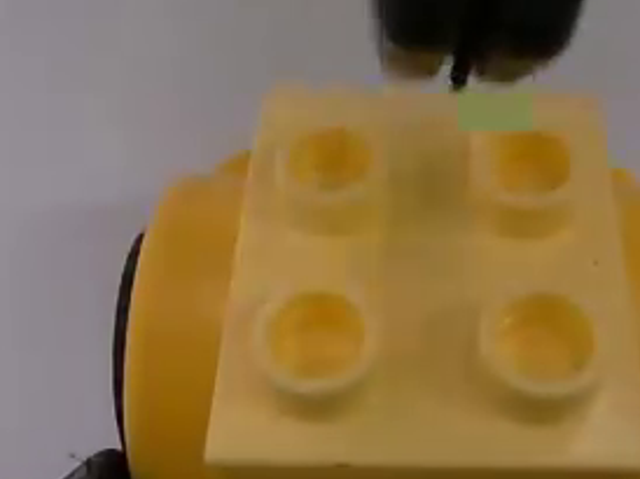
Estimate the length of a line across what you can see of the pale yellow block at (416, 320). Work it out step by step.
Actual size ≈ 3.1 cm
Opposite edges: (227, 320), (634, 320)
Apparent size = 634 - 227 = 407 px
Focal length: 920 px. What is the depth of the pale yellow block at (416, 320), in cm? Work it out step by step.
Depth = focal length * actual size / apparent size = 920 * 3.1 / 407 = 7.0 cm
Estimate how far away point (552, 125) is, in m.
0.08
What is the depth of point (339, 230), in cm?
7.4
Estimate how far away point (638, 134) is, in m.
0.14
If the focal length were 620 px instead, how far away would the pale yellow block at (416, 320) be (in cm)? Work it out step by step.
Depth = focal length * actual size / apparent size = 620 * 3.1 / 407 = 4.7 cm
